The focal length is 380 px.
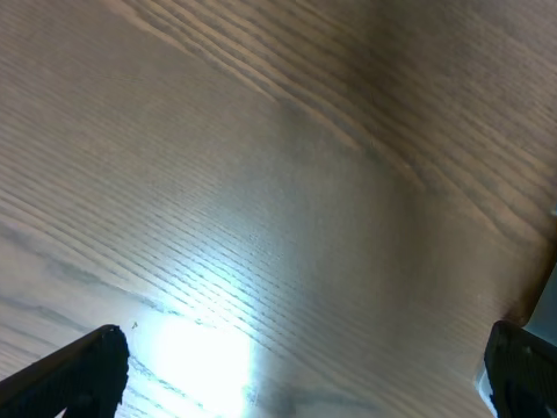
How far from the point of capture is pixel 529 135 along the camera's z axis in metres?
0.300

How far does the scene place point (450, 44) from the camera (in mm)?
294

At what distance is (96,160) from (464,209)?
30.0 centimetres

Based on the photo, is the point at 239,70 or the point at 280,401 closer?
the point at 239,70

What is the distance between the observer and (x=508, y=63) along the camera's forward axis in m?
0.295

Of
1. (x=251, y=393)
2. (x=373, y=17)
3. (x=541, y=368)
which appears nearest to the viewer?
(x=541, y=368)

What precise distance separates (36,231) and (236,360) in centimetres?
19.1

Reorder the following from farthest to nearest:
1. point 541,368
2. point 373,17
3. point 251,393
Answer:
point 251,393 > point 373,17 > point 541,368

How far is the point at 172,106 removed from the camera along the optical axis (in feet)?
0.977

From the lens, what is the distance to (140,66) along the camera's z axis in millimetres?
295

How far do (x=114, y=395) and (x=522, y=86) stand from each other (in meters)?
0.347

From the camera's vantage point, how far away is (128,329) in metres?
0.314

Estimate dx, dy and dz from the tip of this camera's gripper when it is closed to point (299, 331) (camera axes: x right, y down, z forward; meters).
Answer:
(0.014, 0.069, 0.220)

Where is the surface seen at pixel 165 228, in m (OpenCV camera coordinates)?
(-0.090, 0.015, 0.307)

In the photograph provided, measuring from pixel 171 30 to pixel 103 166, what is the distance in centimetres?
11.7

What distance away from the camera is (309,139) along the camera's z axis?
300mm

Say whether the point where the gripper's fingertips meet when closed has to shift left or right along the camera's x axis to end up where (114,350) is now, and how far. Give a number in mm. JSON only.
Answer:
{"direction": "left", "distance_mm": 45}

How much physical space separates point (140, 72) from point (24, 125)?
0.323 feet

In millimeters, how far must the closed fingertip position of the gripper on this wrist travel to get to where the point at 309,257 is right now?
215

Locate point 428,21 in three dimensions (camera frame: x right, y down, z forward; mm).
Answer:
(119, -149, 292)

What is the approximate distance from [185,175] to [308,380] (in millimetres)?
199

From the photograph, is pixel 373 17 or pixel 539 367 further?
pixel 373 17

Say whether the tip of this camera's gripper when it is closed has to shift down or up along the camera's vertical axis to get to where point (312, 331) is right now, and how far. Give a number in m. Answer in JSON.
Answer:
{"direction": "down", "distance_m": 0.069}

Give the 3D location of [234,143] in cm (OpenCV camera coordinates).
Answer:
(-3.4, -5.2, 30.1)

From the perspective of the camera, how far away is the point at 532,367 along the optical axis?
0.071 meters

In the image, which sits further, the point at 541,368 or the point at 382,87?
the point at 382,87

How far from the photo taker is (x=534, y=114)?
0.980 feet
